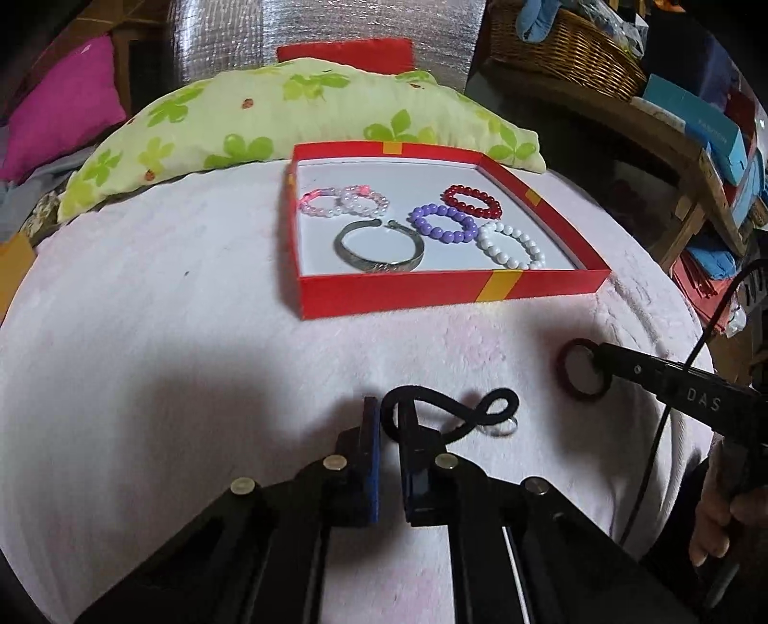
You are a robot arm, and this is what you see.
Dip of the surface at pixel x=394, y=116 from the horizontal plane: 66 deg
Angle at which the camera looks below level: 48 deg
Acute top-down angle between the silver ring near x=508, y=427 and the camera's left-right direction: 12 deg
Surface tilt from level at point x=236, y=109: 42 deg
